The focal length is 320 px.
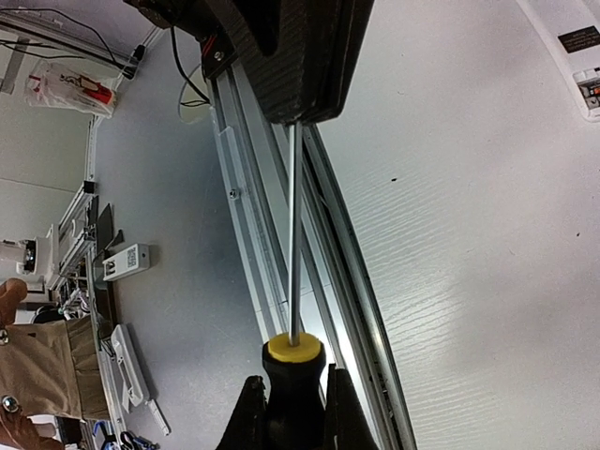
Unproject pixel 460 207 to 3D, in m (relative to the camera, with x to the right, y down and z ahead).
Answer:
(0.121, -0.013, 0.212)

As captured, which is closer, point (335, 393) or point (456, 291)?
point (335, 393)

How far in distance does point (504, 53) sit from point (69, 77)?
737 mm

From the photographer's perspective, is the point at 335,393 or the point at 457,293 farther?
the point at 457,293

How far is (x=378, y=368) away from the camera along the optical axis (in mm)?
233

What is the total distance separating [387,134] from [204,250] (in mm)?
234

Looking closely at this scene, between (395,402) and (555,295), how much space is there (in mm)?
144

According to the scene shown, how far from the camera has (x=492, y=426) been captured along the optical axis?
0.561ft

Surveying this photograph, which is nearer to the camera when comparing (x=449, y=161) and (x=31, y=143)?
(x=449, y=161)

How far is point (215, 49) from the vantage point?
1.267ft

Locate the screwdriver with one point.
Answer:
[292,262]

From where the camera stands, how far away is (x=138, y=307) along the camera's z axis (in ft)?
1.47

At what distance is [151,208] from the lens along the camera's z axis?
0.45 meters

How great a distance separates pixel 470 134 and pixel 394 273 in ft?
0.40

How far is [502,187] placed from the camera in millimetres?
194

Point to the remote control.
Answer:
[574, 52]

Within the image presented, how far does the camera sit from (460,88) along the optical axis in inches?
8.56

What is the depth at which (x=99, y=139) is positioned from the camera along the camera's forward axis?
2.192 ft

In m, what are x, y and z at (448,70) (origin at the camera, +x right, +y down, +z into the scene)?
(0.128, -0.127, 0.224)
